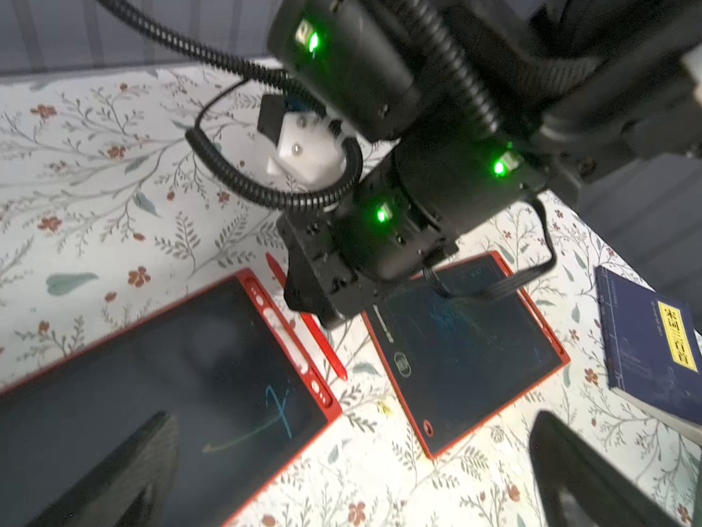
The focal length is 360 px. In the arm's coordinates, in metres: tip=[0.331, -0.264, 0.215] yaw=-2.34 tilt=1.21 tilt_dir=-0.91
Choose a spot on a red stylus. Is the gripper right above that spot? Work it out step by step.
Red stylus: at (271, 261)
Going straight down, the gripper lands at: (249, 507)
Gap right in the image ≈ -0.012 m (measured in the arm's xy plane; from this camera angle, the point appears right of the landing spot)
Gap up in the image ≈ 0.176 m
Image right, in the arm's axes = (cos(yaw), sin(yaw)) = (cos(-2.34), sin(-2.34)) = (-0.696, -0.718)
Image up, in the arm's axes = (-sin(yaw), cos(yaw)) = (0.718, -0.696)
Move = gap right × image right + gap up × image up = -0.012 × (-0.696, -0.718) + 0.176 × (0.718, -0.696) = (0.135, -0.114) m
Goal = tip + move = (0.331, -0.264) + (0.135, -0.114) = (0.466, -0.378) m
Length of the move = √(0.135² + (-0.114)²) = 0.177 m
Lined up (within 0.02 m)? 0.177 ≥ 0.02, so no
